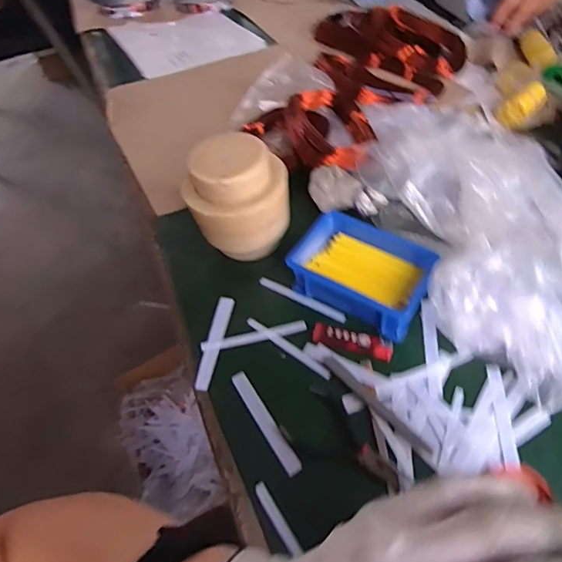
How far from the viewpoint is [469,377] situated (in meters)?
0.439

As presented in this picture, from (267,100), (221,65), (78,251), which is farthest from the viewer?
(78,251)

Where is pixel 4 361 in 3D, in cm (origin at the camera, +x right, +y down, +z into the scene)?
(-83.7, 24.3, 156.2)

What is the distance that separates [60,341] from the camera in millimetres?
1580

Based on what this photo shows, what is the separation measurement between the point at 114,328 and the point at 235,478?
4.156 ft

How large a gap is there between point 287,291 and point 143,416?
2.224 ft

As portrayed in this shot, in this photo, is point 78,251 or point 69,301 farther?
point 78,251

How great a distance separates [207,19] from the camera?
3.347 feet

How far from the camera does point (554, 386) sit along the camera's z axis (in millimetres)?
392

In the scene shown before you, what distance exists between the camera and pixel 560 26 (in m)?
0.765

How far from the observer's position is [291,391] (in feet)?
1.600

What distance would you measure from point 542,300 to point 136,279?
1364mm

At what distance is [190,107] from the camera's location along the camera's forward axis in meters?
0.822

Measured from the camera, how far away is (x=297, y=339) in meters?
0.491

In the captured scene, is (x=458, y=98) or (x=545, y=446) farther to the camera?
(x=458, y=98)

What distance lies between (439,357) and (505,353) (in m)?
0.066

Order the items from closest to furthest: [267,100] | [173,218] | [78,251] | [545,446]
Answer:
[545,446], [173,218], [267,100], [78,251]

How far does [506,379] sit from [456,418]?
7.0cm

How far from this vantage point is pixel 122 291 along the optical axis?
156.7 cm

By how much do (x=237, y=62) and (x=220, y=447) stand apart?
703 millimetres

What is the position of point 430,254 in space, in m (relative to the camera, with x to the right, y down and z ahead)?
(0.165, -0.030, 0.475)

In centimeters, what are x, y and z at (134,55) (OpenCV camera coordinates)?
(-27.9, -44.1, 90.7)

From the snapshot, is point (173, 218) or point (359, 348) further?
point (173, 218)
